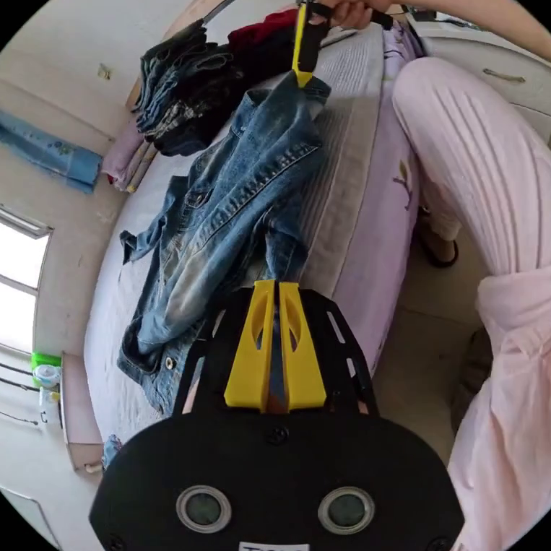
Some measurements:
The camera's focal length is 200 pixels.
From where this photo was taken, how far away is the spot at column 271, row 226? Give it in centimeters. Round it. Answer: approximately 22 centimeters
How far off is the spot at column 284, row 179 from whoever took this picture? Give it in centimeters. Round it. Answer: approximately 22 centimeters
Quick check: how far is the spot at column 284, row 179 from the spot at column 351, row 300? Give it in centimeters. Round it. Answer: approximately 16 centimeters
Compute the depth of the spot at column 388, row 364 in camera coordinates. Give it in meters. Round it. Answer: approximately 0.58 meters
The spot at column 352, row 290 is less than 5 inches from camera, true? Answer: no
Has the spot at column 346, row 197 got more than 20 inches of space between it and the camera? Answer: no
